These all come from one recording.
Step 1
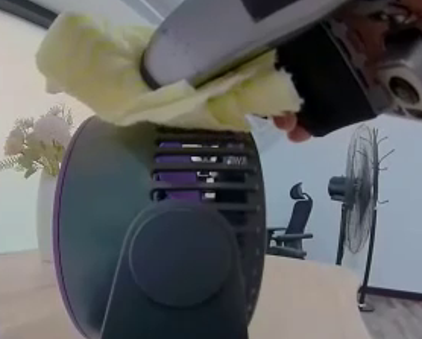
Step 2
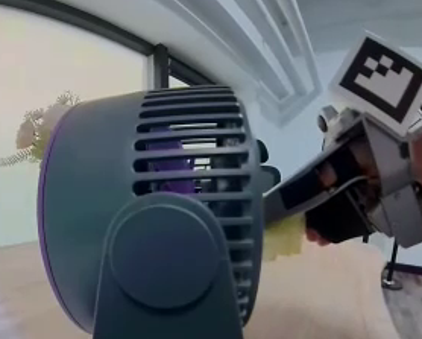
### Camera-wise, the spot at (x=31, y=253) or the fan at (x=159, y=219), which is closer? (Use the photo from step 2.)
the fan at (x=159, y=219)

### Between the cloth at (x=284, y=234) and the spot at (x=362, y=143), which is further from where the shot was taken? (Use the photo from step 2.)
the cloth at (x=284, y=234)

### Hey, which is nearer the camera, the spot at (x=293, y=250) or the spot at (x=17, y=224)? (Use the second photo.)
the spot at (x=293, y=250)

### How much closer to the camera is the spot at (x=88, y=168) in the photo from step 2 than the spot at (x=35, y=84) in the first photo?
80.7cm

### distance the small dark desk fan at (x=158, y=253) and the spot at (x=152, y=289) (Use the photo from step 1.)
roughly 1.4cm

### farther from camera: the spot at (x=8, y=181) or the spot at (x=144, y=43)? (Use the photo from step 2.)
the spot at (x=144, y=43)

